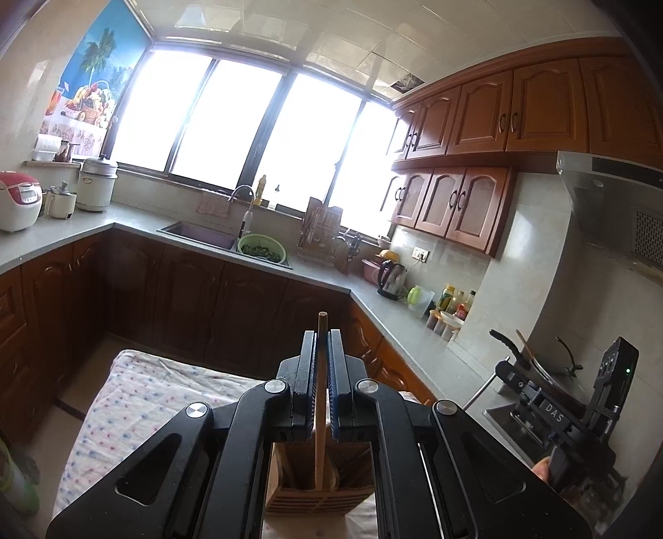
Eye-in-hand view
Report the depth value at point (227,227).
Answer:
1.71 metres.
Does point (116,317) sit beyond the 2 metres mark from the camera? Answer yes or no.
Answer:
No.
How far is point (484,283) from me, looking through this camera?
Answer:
0.95 metres.
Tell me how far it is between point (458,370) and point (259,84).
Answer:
2.32 metres.
